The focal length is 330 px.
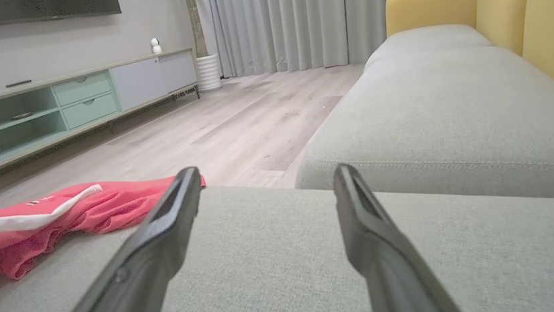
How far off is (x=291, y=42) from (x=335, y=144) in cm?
345.2

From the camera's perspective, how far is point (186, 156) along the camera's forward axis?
176.9cm

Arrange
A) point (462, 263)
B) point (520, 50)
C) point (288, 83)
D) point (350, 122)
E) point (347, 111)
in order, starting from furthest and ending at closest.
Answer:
point (288, 83)
point (520, 50)
point (347, 111)
point (350, 122)
point (462, 263)

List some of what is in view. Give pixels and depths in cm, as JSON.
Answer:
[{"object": "floor", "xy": [249, 123], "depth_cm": 215.1}]

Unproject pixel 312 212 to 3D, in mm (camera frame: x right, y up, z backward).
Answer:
(41, -67, -392)

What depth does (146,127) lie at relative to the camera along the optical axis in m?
2.533

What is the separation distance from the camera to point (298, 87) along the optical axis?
299.8 centimetres

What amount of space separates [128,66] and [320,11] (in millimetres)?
2185

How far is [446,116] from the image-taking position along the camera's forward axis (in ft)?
2.132

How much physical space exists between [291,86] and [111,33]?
1633 millimetres

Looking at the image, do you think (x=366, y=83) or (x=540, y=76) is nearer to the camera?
(x=540, y=76)

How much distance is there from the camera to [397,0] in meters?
2.544

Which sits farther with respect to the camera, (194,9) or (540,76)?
(194,9)

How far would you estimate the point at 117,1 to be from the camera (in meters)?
2.669

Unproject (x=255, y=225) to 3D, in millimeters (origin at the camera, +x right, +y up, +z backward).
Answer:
(-25, -80, -380)

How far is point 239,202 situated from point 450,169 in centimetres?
34.9

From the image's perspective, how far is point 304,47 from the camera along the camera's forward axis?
382.9 cm

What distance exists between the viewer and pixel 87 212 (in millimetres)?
417
